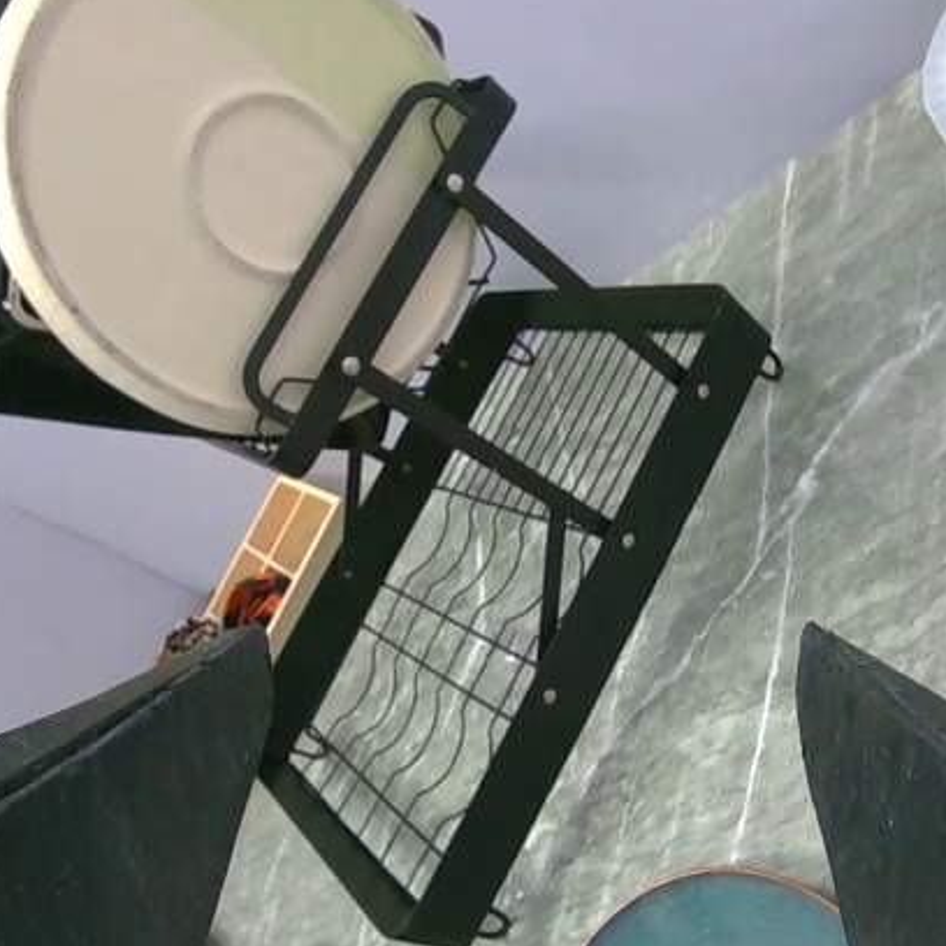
Compared with the glazed round teal plate at (719, 923), the jaws are further to the left in the image.
In this picture, the round cream plate at (175, 135) is positioned, with respect to the glazed round teal plate at (719, 923), to the left.
The answer for where the round cream plate at (175, 135) is vertically in the image relative to the glazed round teal plate at (719, 923) is up.
